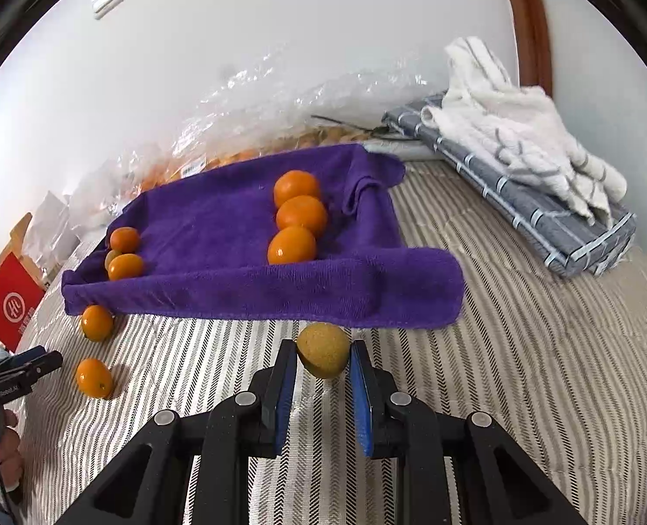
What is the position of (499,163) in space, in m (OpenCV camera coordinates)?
(0.155, -0.091, 0.189)

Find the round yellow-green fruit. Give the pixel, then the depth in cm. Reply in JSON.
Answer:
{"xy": [323, 350], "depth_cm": 10.7}

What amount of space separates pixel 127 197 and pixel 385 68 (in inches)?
17.73

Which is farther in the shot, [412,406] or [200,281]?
[200,281]

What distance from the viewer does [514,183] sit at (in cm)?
17.3

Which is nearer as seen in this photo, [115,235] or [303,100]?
[115,235]

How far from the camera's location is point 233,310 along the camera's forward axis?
16.6 cm

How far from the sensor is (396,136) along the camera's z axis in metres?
0.321

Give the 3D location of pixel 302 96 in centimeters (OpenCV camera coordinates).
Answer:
(-3.0, -24.1, 33.3)

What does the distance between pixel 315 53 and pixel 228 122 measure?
179 mm

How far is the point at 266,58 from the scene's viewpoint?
0.308 m

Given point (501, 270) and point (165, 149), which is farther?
point (165, 149)

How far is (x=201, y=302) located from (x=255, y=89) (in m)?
0.348

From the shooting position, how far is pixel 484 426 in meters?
0.058

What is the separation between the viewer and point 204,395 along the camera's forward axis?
13.1 centimetres

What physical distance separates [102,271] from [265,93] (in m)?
0.340

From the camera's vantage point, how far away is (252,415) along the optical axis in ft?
0.230

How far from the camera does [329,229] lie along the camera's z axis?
21.4cm
